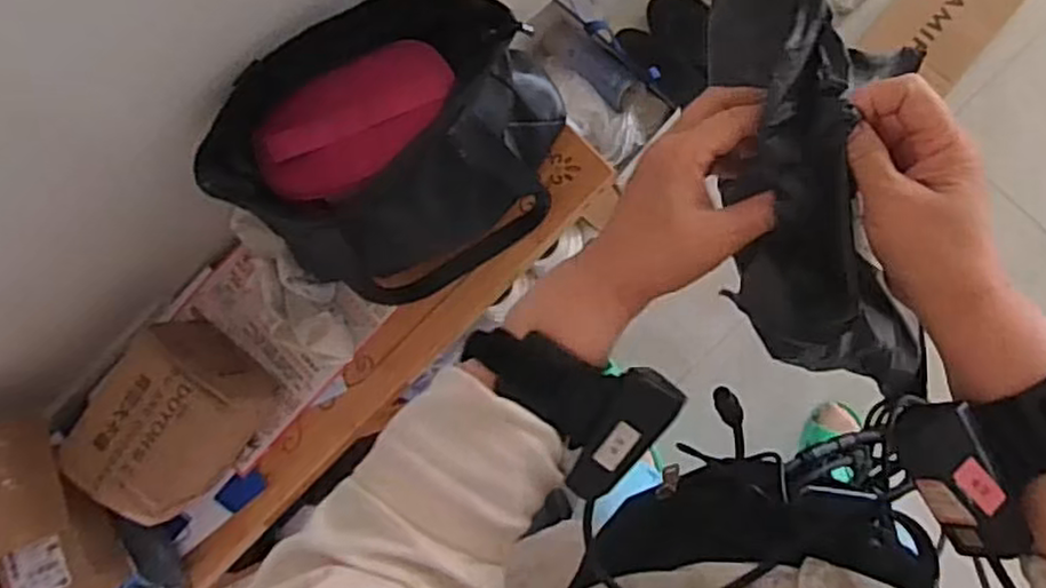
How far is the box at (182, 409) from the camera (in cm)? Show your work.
Endpoints: (234, 341), (99, 505)
Real size: about 24.0 cm
Size in the image = sqrt((234 - 99)^2 + (505 - 341)^2) = 212 px
Focal length: about 780 px
Distance from the camera = focal length * real size / size in the image = 780 * 24.0 / 212 = 88.3 cm
